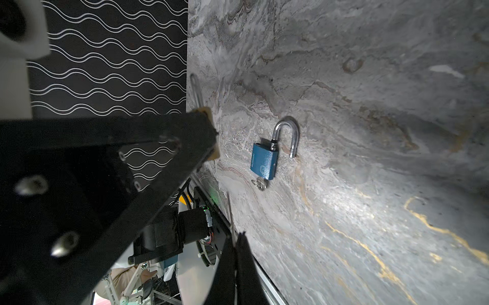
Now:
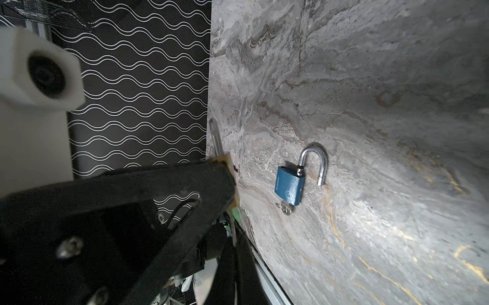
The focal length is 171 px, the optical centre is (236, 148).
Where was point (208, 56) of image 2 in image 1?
[186, 37]
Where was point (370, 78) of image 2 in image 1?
[337, 46]
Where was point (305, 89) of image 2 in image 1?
[279, 63]
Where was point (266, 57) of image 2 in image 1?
[242, 33]
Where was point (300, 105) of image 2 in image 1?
[274, 80]
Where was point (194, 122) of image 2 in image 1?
[172, 108]
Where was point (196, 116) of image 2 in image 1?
[174, 102]
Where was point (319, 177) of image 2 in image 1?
[291, 149]
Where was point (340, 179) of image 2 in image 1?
[310, 150]
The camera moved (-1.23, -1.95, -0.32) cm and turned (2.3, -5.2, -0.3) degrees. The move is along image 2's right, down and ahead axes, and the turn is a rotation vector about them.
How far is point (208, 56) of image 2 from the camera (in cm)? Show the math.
Match in image 1: (186, 37)
Lens distortion: small, but non-square pixels can throw off triangulation
Estimated depth ≈ 57.1 cm
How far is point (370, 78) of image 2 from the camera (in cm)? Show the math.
Match in image 1: (337, 46)
Lens distortion: small, but non-square pixels can throw off triangulation
Estimated depth ≈ 13.8 cm
